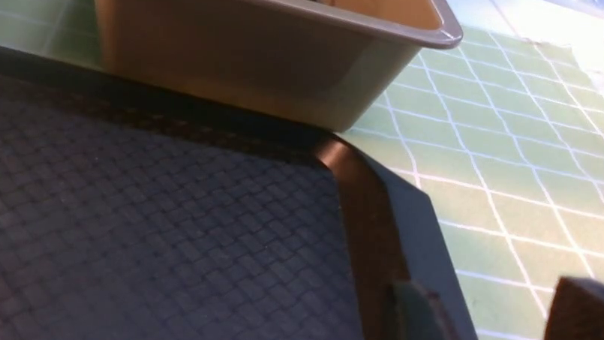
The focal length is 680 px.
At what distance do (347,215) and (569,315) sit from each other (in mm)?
259

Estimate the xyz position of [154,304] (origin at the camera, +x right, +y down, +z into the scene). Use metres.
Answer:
(-0.061, 0.055, 0.276)

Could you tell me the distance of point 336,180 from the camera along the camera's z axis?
15.41 inches

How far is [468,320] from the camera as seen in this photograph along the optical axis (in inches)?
12.11

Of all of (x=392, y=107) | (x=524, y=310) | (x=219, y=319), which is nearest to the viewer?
(x=219, y=319)

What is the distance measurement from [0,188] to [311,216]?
15.4cm

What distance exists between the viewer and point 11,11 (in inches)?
17.14

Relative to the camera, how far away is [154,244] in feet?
0.991

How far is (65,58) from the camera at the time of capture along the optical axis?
0.409 m

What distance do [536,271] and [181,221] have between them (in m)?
0.204

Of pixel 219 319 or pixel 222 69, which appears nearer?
pixel 219 319

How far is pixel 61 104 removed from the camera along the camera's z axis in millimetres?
361

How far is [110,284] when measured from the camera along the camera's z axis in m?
0.276

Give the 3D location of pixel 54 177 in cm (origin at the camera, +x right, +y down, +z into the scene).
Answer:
(-11.7, 0.4, 31.3)

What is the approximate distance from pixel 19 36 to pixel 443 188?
281 millimetres

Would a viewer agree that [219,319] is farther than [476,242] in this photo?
No

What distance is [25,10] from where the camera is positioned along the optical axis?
1.453 ft

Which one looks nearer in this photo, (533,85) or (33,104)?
(33,104)

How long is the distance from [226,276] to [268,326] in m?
0.031

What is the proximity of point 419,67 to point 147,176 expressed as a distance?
0.302m

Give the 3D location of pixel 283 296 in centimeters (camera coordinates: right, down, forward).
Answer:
(-0.8, 5.6, 30.5)

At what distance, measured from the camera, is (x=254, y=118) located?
0.398 meters

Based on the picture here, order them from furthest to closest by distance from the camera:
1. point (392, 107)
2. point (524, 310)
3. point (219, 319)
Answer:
point (392, 107), point (524, 310), point (219, 319)
